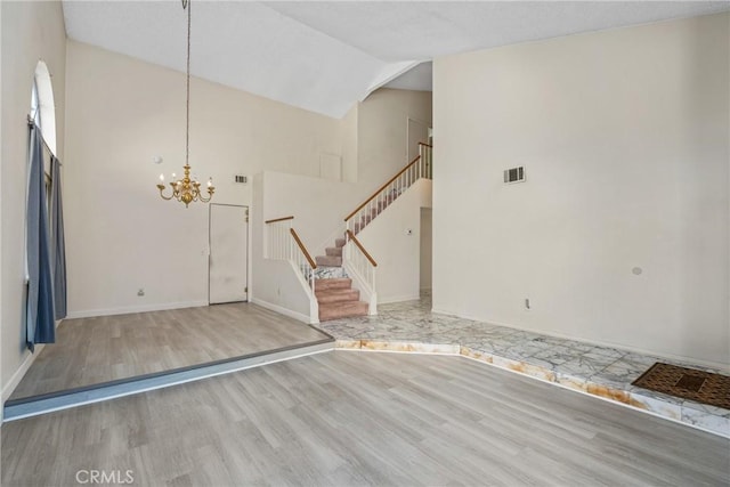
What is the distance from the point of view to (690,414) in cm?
259

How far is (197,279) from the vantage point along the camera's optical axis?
6.59 m

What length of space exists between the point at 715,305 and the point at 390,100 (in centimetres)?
762

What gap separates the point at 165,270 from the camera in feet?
20.5

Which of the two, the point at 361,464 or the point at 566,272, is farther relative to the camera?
the point at 566,272

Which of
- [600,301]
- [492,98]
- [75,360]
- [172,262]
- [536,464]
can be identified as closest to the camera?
[536,464]

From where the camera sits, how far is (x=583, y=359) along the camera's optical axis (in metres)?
3.68

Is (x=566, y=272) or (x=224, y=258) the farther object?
(x=224, y=258)

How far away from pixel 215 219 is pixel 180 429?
499 centimetres

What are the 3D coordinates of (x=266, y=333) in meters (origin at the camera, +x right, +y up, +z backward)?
(-1.36, -1.24, -4.62)

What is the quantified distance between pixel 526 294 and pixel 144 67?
756 centimetres

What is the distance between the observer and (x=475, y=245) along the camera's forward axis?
216 inches

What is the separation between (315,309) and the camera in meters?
5.23

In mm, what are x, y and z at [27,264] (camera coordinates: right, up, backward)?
(-3134, -191, -3123)

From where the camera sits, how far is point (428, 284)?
9188 millimetres

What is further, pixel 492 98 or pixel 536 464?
pixel 492 98

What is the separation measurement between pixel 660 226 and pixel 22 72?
6586mm

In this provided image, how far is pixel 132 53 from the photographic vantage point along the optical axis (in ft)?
19.3

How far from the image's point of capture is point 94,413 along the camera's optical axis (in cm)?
269

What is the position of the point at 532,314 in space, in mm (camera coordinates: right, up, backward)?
(2404, -1017, -4832)

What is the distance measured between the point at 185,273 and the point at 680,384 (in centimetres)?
720

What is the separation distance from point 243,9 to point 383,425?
19.4ft

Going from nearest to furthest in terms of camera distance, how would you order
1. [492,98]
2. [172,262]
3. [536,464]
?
[536,464] < [492,98] < [172,262]
